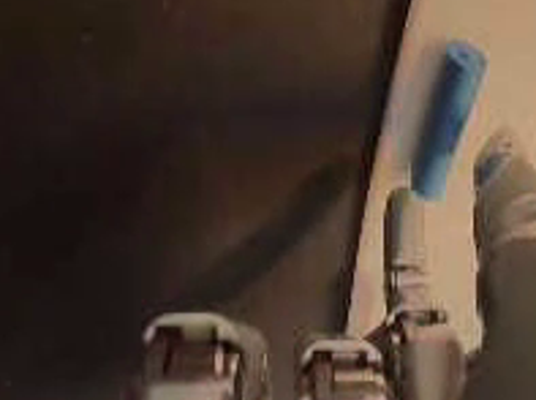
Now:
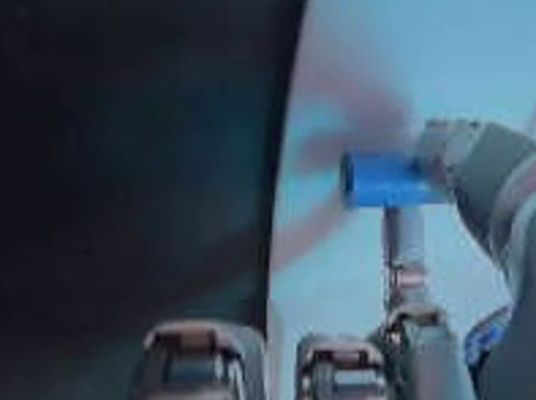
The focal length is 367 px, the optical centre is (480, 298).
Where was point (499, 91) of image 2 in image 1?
out of view
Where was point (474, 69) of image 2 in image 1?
out of view
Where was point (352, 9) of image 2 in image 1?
[449, 6]
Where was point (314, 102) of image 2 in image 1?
[415, 83]
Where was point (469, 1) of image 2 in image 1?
out of view
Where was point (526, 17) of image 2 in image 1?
out of view
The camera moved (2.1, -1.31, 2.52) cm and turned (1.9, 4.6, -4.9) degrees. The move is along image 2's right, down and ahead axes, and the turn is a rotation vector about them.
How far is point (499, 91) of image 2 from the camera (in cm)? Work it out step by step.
In image 1: out of view, so can't triangulate
Depth: about 13.5 cm
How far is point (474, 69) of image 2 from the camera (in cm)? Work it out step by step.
In image 1: out of view, so can't triangulate
Depth: about 11.9 cm
